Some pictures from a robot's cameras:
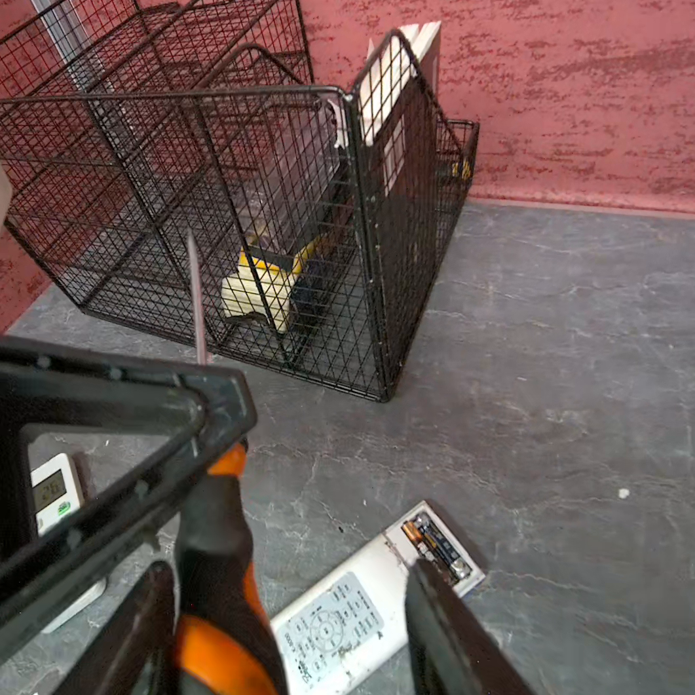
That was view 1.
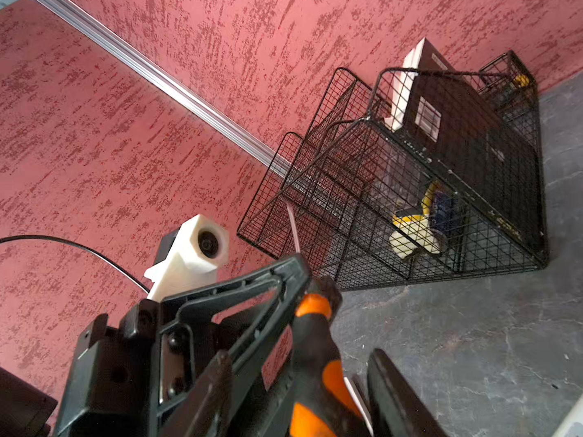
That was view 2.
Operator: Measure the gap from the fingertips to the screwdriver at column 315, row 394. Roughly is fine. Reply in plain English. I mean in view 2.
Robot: Distance from the fingertips to the screwdriver at column 315, row 394: 12 mm.
